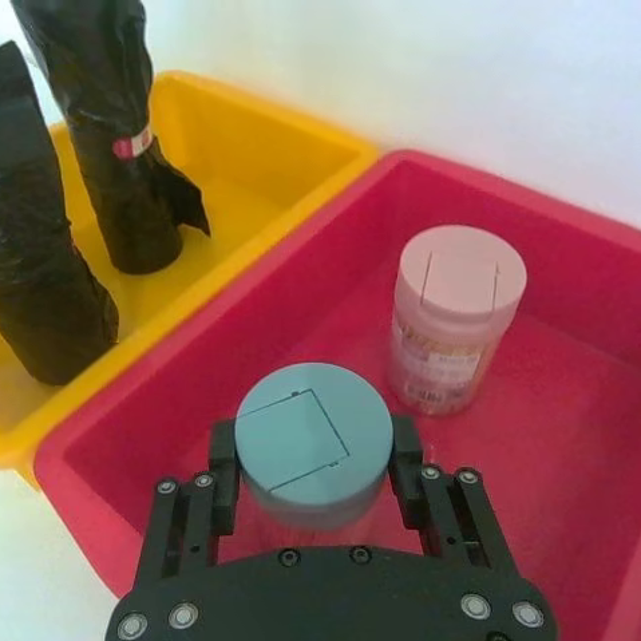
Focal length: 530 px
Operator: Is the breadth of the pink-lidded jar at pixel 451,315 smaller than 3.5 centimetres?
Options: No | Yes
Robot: No
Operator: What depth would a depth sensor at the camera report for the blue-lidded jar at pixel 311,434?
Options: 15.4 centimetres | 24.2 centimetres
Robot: 15.4 centimetres
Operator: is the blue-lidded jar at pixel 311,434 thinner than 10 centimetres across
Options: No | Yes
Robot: Yes
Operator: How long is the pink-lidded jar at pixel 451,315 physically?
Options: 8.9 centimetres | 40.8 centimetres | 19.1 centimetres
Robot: 8.9 centimetres
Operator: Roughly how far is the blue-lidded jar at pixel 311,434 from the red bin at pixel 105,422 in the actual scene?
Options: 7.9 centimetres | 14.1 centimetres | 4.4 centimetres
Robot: 7.9 centimetres
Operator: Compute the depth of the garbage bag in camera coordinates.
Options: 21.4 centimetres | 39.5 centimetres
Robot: 21.4 centimetres
